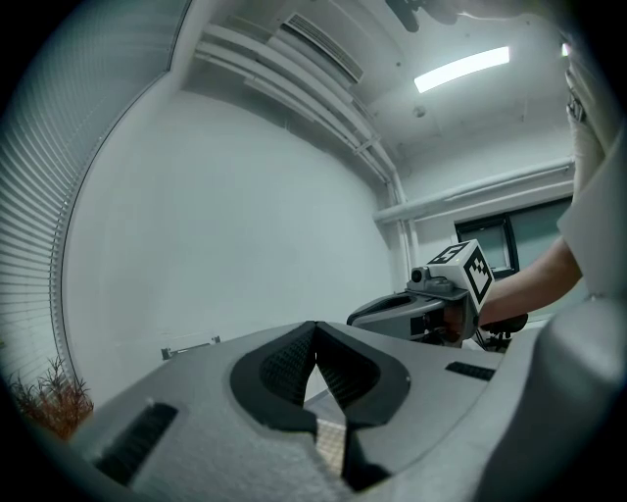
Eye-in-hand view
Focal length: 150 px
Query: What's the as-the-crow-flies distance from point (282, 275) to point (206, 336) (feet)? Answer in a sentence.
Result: Between point (282, 275) and point (206, 336), the distance is 2.1ft.
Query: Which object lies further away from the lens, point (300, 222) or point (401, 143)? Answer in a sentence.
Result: Ranking point (300, 222) and point (401, 143) by depth, the farther comes out as point (401, 143).
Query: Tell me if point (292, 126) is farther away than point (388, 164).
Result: no
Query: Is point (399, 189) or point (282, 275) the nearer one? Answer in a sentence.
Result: Out of point (399, 189) and point (282, 275), closest to the camera is point (282, 275).
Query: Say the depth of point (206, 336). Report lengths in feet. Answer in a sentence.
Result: Point (206, 336) appears at a camera distance of 1.1ft.
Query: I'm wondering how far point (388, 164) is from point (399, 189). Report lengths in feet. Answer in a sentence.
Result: The direct distance between point (399, 189) and point (388, 164) works out to 1.3ft.
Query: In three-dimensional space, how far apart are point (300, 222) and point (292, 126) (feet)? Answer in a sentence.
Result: The 3D distance between point (300, 222) and point (292, 126) comes to 3.5ft.
